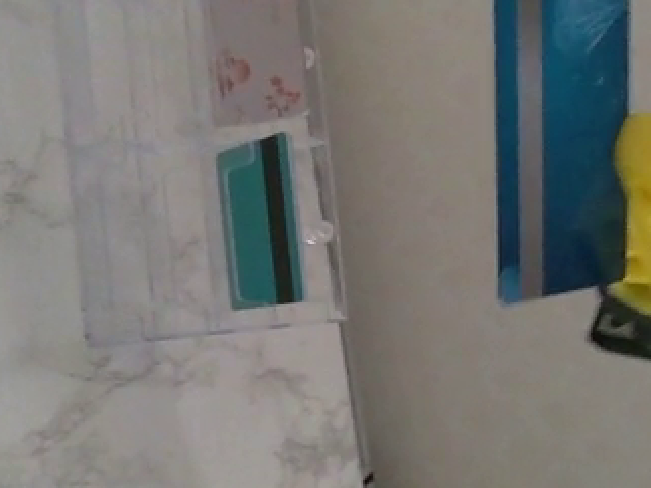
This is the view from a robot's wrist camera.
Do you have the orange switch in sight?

No.

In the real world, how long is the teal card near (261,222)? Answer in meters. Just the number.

0.083

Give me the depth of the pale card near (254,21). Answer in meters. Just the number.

0.423

